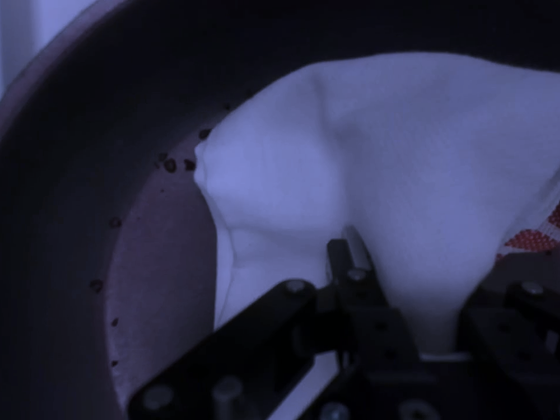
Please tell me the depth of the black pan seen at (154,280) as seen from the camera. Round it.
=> I'd say 8 inches.
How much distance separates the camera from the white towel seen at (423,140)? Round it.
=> Estimated at 5 inches.
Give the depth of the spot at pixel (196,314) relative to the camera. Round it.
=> Around 8 inches.
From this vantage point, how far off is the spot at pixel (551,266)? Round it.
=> 9 inches from the camera.
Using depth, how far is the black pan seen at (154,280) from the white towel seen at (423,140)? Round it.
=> I'd say 5 inches.
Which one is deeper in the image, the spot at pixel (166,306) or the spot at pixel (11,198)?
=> It's the spot at pixel (166,306).
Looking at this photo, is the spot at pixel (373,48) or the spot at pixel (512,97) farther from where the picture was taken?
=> Looks like the spot at pixel (373,48).
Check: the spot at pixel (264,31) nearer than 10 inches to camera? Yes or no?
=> yes
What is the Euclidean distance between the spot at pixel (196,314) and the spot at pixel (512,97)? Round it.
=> The distance is about 6 inches.
